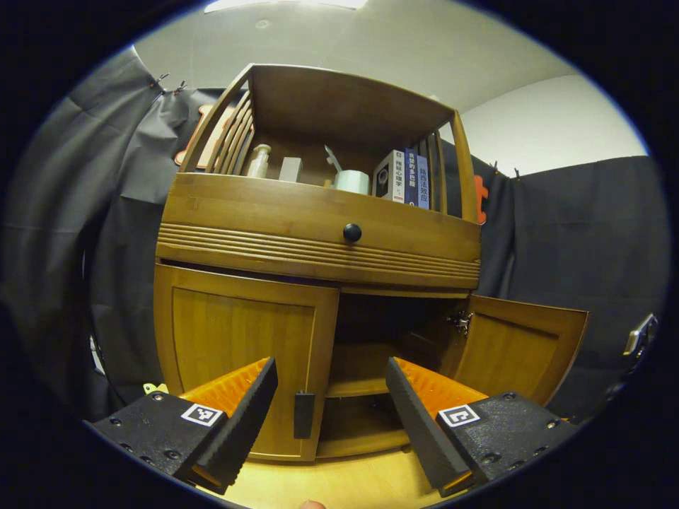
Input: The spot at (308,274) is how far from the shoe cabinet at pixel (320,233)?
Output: 2.5 in
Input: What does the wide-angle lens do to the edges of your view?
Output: Curves them, with dark corners
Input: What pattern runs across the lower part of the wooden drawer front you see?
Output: Horizontal grooves or ridges
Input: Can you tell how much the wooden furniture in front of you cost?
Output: No, I can't tell its price from the photo.
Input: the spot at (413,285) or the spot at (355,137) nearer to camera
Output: the spot at (413,285)
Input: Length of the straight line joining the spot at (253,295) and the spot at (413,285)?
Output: 8.9 in
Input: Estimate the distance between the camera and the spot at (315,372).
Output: 11.5 in
